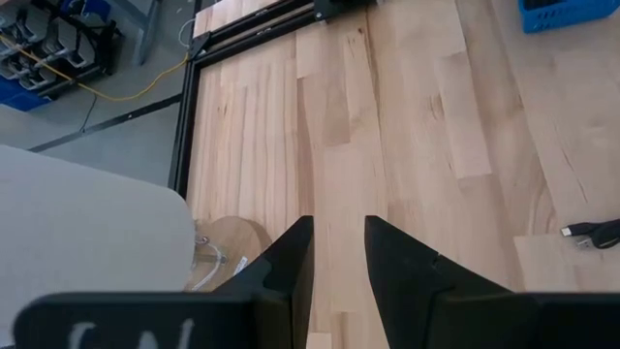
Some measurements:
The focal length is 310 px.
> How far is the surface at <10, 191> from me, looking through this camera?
8.8 in
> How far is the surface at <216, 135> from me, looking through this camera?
24.7 in
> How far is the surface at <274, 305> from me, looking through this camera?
1.8 in
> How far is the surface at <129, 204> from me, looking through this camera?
11.5 in
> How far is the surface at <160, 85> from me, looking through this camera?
90.8 in
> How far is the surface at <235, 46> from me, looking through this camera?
26.1 in
